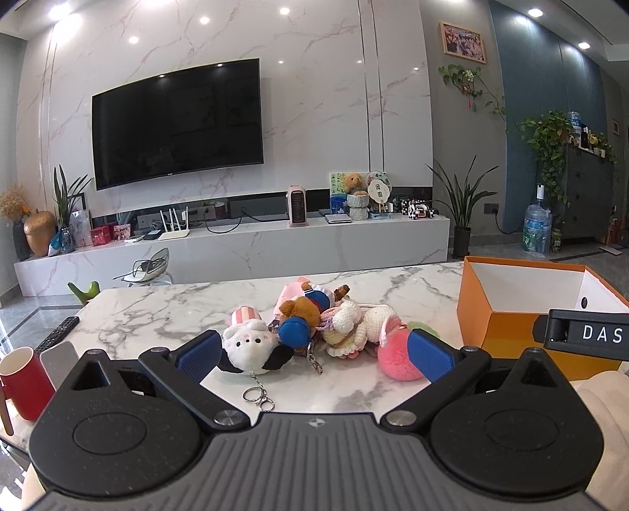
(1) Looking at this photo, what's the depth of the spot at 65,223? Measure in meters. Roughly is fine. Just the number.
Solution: 1.57
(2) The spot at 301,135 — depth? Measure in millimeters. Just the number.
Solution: 1787
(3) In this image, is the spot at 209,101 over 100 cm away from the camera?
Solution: yes
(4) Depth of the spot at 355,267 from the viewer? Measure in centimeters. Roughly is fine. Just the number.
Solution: 185
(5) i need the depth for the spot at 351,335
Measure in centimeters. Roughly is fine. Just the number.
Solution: 41
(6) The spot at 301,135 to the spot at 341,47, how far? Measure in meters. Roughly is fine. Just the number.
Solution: 0.71
